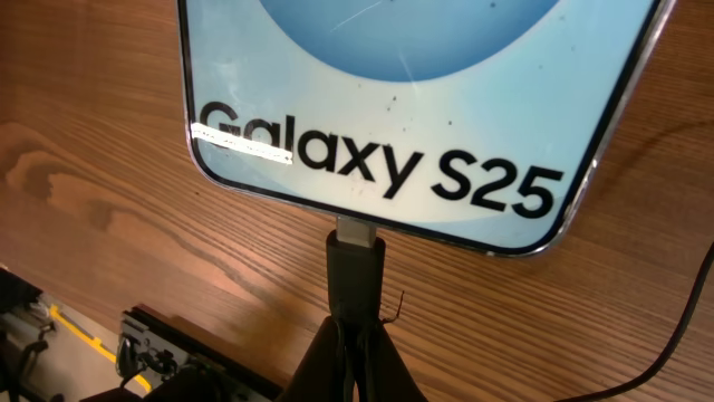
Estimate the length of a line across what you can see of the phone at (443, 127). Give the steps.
Real size: about 7.3 cm
Endpoints: (186, 127), (614, 127)
Apparent size = 614 - 186 = 428 px
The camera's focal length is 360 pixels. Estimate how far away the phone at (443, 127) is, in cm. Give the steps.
Depth = focal length * real size / apparent size = 360 * 7.3 / 428 = 6.1 cm
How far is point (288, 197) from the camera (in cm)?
7.1
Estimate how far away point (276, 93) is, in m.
0.063
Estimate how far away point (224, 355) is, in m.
0.442
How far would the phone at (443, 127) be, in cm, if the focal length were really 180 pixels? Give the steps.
Depth = focal length * real size / apparent size = 180 * 7.3 / 428 = 3.1 cm
